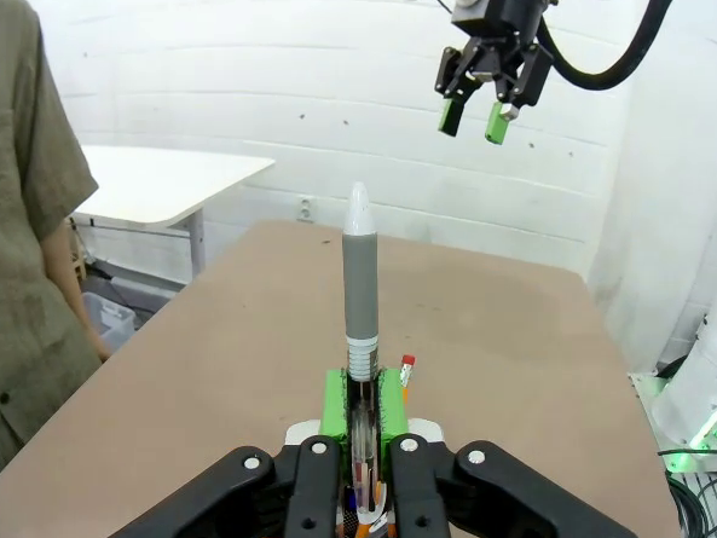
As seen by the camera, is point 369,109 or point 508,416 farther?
point 369,109

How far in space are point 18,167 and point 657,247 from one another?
1997 millimetres

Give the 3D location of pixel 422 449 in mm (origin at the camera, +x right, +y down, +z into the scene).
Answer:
(16, 43, 99)

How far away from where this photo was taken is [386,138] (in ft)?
5.47

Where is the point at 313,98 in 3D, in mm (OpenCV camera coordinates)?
(-175, -679, 1652)

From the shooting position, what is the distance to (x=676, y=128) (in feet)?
4.23

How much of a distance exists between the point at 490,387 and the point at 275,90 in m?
1.57

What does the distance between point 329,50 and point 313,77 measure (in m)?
0.13

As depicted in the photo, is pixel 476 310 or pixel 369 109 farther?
pixel 369 109

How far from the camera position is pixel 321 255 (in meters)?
0.67

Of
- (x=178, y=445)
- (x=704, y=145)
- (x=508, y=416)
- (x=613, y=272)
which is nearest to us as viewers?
(x=178, y=445)

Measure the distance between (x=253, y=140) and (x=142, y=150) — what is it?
55.8 cm

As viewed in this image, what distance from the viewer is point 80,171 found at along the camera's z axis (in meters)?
0.53

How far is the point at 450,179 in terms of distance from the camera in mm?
1681

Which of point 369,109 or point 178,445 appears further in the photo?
point 369,109

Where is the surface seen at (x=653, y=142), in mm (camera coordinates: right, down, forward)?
(1117, -486, 1349)

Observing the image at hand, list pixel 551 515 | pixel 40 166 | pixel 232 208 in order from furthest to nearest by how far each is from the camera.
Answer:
pixel 232 208 → pixel 40 166 → pixel 551 515

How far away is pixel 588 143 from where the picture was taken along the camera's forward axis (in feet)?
4.85

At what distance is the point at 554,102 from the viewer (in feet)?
4.76

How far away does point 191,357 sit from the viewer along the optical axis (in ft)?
1.42

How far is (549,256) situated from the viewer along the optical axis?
170.8 centimetres

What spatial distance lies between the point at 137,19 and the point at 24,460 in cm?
200.9

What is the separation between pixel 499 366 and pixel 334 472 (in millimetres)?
415
